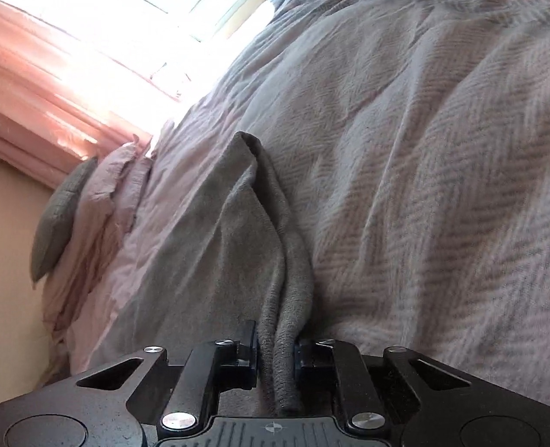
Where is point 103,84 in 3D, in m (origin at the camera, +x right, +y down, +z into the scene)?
(-1.022, -0.856, 1.609)

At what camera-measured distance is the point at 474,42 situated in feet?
0.399

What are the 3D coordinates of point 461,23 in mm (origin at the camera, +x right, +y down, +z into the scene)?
(106, -117, 135)

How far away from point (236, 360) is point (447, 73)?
152 millimetres

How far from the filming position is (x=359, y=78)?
0.191 metres

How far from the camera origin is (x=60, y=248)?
93.6 centimetres

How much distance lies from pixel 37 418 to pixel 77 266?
1057 millimetres

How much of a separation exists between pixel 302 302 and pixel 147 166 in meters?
1.086

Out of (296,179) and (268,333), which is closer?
(268,333)

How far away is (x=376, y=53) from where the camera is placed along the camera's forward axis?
0.189 meters

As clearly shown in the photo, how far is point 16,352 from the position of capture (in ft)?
3.216

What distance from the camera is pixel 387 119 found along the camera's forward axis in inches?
5.84

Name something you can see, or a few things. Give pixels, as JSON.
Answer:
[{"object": "grey garment", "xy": [227, 245]}]

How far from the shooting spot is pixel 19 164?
1731mm

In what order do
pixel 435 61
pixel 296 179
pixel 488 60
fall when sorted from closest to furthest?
pixel 488 60 → pixel 435 61 → pixel 296 179

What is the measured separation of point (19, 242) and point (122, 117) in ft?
3.293

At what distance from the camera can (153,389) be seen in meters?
0.070
